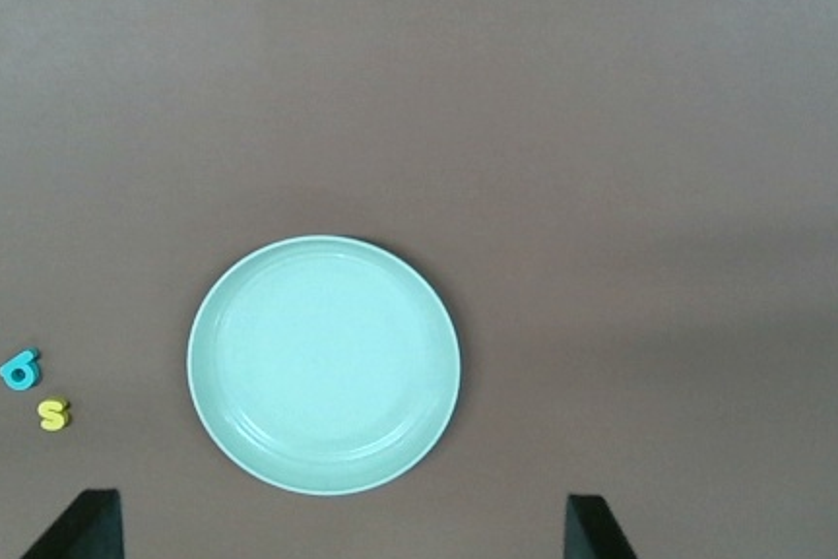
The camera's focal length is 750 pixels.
> The distance from the gripper fingertips to the green plate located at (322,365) is what (millimeters)? Answer in a sentence.
Distance is 407 millimetres.
